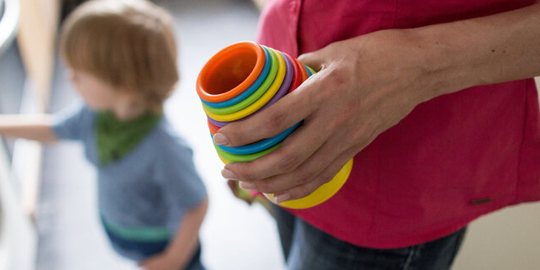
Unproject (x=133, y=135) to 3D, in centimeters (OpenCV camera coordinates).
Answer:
(-31, 0, 109)

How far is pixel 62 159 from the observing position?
7.27 feet

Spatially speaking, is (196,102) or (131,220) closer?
(131,220)

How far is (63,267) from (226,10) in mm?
2293

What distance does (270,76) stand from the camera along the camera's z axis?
1.46ft

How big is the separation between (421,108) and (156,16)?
756 mm

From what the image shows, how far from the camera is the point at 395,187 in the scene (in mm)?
624

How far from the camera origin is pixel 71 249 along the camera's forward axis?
69.7 inches

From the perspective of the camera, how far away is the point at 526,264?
90 centimetres

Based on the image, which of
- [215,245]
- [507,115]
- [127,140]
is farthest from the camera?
[215,245]

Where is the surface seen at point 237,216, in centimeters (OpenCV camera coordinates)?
(-13, 33, 194)

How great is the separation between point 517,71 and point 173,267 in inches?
31.9

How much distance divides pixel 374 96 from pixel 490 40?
0.41ft

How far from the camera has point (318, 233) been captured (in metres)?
0.70

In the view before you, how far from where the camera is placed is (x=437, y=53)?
48cm

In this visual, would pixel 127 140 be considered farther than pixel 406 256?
Yes

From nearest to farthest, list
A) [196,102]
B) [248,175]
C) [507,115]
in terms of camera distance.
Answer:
[248,175]
[507,115]
[196,102]

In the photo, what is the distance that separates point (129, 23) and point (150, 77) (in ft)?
0.43

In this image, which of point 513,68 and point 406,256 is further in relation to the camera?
point 406,256

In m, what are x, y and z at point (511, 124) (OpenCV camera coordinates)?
(0.30, -0.01, 0.62)

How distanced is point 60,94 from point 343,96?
253 centimetres

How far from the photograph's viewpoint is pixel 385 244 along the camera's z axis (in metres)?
0.65

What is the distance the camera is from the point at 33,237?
5.39 feet
